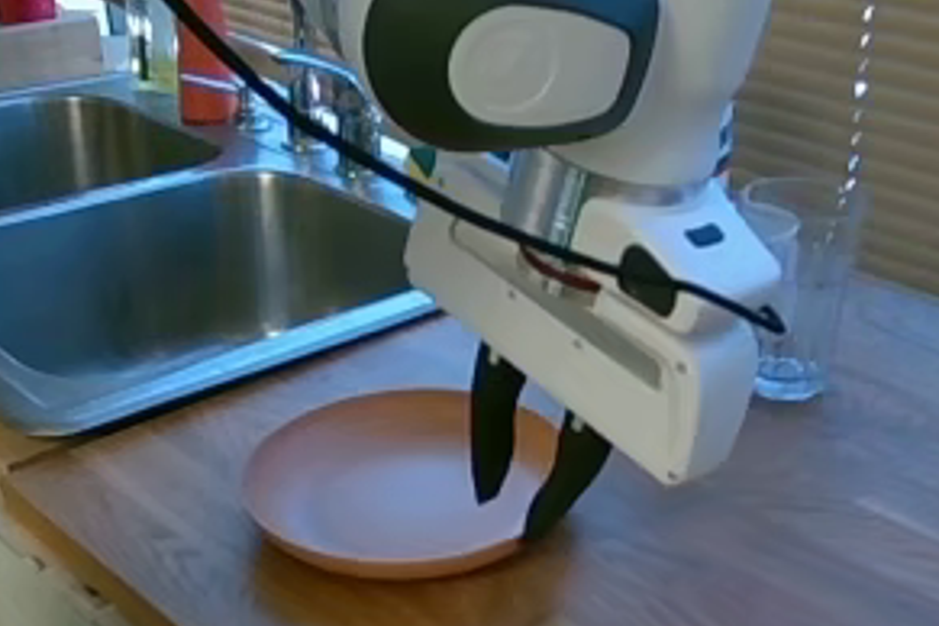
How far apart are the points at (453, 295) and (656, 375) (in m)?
0.130
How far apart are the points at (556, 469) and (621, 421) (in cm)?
6.3
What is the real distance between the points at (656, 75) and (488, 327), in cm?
17.1
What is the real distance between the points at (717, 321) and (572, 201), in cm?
7.8
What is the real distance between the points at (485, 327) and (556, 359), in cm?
4.8
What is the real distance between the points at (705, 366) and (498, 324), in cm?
12.9
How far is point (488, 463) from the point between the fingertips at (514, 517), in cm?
3.5
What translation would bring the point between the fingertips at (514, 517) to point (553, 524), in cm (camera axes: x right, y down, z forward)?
2.1, 0.3, -3.0
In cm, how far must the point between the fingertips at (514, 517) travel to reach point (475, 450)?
4.3
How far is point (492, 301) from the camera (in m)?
0.614
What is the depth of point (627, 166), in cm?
51.3
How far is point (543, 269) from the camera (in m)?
0.564
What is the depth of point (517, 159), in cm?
54.5
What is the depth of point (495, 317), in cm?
61.5
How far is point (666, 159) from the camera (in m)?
0.515
